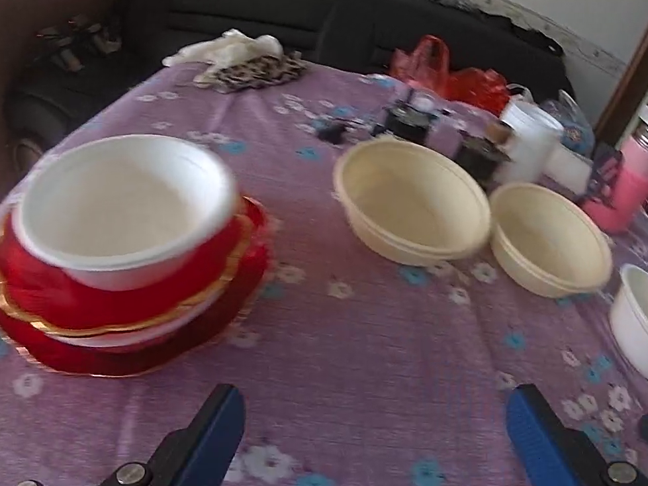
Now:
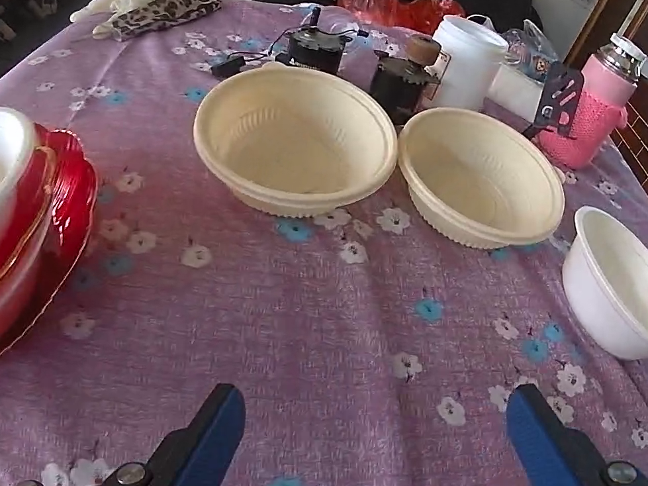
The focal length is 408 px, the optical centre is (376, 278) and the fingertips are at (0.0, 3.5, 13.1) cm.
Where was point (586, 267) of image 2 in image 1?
[630, 310]
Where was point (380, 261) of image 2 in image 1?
[477, 303]
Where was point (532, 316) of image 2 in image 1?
[589, 349]
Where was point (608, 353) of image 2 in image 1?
[646, 379]
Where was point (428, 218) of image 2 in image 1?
[510, 271]
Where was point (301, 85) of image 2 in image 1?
[411, 157]
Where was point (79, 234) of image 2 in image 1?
[258, 260]
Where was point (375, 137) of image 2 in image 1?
[472, 205]
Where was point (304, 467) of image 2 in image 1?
[439, 452]
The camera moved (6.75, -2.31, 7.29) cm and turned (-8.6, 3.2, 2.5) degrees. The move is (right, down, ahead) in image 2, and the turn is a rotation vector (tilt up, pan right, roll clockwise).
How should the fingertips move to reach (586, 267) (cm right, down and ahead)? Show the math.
Match in image 1: (630, 310)
Lens distortion: too large to triangulate
Depth ≈ 26.9 cm
Right of the camera ≈ 15.3 cm
Down from the camera ≈ -0.8 cm
Offset = (right, down, depth) − fingertips = (15.3, -0.8, 26.9) − (0.0, 3.5, 13.1) = (15.3, -4.3, 13.8) cm
Would the fingertips close on that exact spot? no
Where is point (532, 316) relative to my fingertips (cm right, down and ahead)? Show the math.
Match in image 1: (589, 349)
Lens distortion: too large to triangulate
Depth ≈ 29.8 cm
Right of the camera ≈ 12.1 cm
Down from the camera ≈ 2.9 cm
Offset = (right, down, depth) − fingertips = (12.1, 2.9, 29.8) − (0.0, 3.5, 13.1) = (12.1, -0.6, 16.7) cm
Would the fingertips close on that exact spot? no
